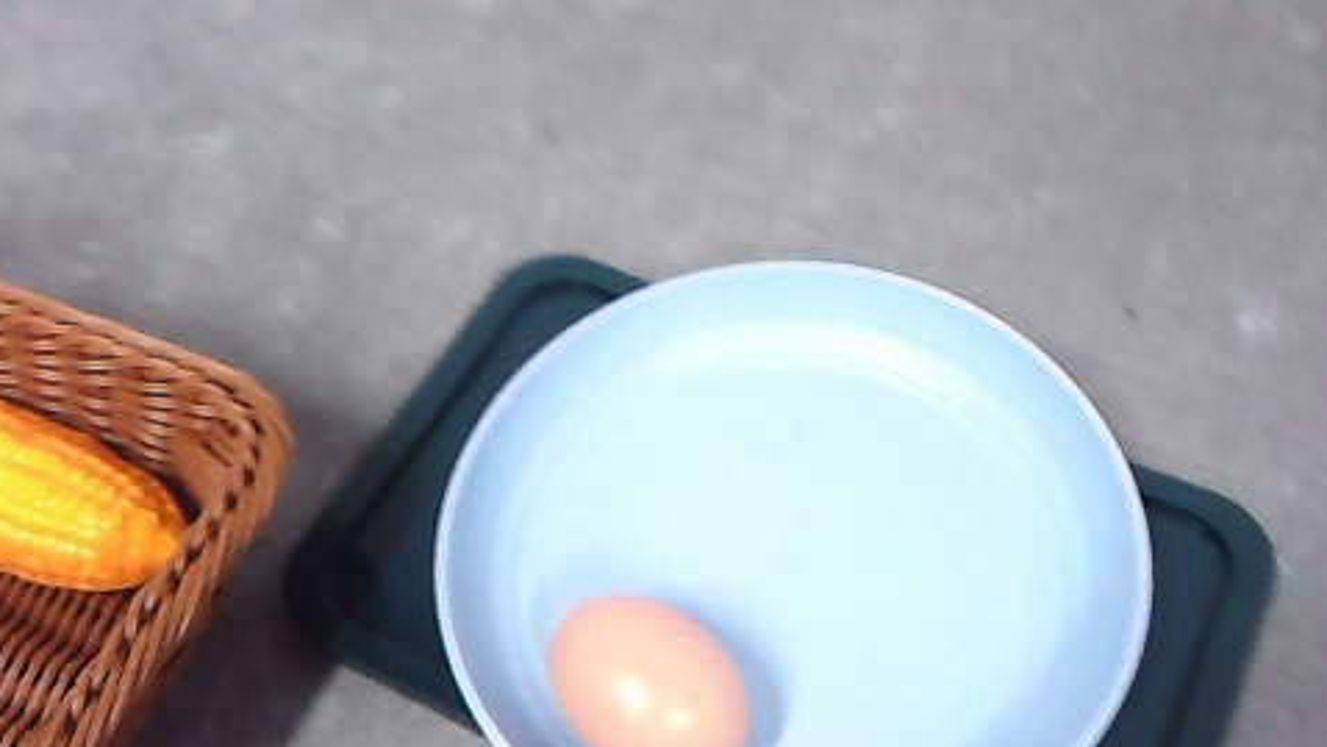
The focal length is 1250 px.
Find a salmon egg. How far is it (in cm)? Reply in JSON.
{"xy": [648, 681], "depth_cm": 32.0}
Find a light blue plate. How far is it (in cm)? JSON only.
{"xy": [814, 454], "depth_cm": 39.1}
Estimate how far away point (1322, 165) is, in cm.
46.2
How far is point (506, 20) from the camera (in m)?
0.52
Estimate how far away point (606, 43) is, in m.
0.51
